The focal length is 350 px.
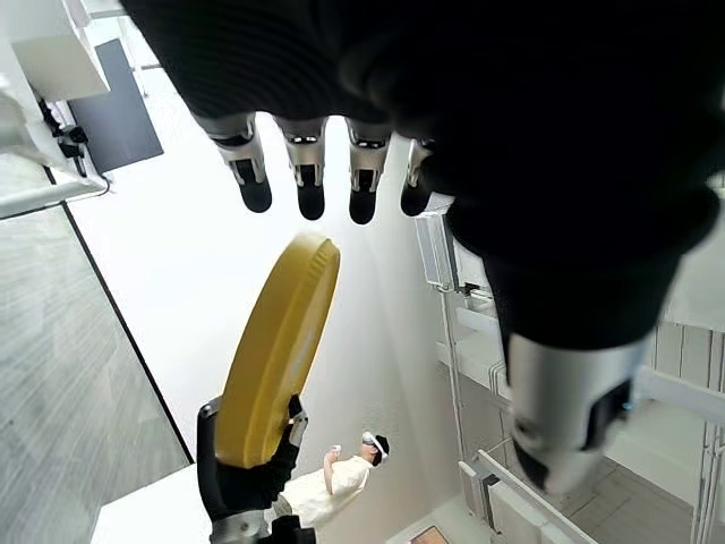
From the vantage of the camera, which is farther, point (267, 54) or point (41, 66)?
point (41, 66)

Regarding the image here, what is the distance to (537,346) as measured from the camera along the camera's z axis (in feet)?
0.236

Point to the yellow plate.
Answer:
[276,353]

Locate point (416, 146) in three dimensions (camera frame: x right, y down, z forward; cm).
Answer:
(1.4, -4.1, 10.0)

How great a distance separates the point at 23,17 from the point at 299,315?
862 millimetres

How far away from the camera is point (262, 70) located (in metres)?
0.074

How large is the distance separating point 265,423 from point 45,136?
79.2 centimetres

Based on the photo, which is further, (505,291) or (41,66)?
(41,66)

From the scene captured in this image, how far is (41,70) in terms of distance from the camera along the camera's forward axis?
0.697 metres

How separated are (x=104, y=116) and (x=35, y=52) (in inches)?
17.64

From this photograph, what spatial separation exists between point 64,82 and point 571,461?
1.074 metres

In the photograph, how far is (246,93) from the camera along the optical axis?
0.082 metres

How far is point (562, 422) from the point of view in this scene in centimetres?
8.4

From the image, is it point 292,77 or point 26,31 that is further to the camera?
point 26,31

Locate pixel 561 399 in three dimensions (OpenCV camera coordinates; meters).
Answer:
(0.044, 0.024, 0.079)

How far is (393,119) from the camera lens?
6.7 cm

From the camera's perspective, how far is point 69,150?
33.93 inches

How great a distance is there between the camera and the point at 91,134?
107.0cm
